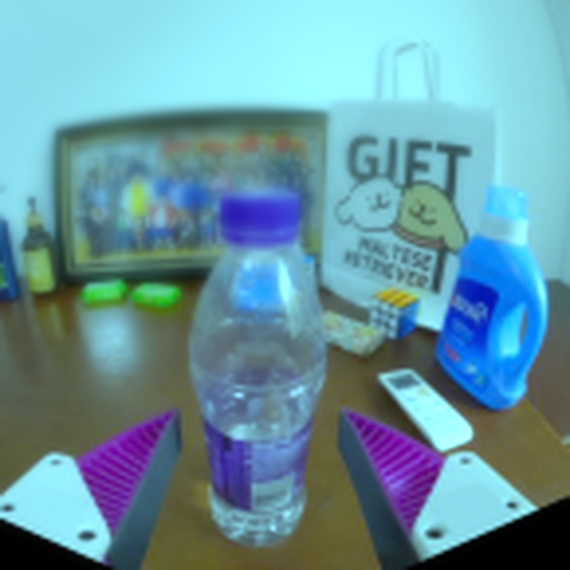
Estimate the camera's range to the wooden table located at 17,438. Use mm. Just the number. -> 246
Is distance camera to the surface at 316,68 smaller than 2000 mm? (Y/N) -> Y
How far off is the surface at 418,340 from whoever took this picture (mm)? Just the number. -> 483
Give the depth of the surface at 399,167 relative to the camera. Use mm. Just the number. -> 475
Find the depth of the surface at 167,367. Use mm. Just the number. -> 403
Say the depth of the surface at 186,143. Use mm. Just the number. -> 630
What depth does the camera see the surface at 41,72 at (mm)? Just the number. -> 525
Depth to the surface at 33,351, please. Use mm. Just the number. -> 395
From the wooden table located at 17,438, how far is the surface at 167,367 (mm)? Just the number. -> 211
